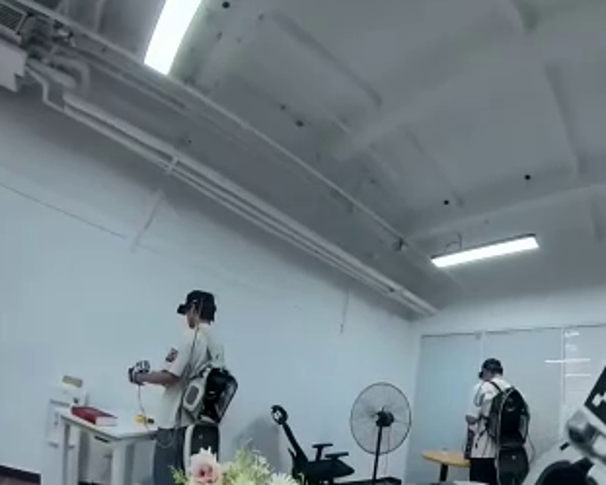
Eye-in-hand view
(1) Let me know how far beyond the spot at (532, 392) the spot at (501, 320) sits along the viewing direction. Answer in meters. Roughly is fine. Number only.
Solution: 0.9
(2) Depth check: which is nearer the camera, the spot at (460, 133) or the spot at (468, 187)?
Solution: spot at (460, 133)
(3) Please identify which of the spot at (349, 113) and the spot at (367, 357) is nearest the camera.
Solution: spot at (349, 113)
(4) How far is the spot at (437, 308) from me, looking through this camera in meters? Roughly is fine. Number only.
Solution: 4.4
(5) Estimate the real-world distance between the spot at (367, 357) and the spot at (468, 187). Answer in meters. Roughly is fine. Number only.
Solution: 2.7
